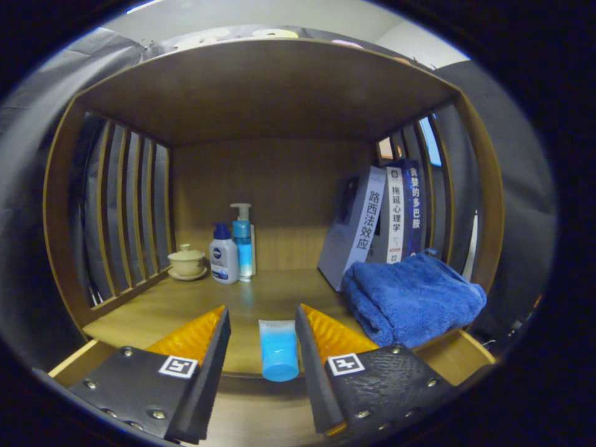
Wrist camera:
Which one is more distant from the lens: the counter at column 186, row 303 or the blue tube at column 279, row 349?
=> counter
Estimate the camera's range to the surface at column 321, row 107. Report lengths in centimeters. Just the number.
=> 30.1
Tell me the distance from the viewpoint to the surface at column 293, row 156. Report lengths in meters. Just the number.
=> 0.468
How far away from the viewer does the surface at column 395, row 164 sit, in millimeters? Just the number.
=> 346
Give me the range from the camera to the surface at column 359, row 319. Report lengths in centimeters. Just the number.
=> 22.4
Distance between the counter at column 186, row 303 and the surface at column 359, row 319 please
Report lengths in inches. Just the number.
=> 10.4
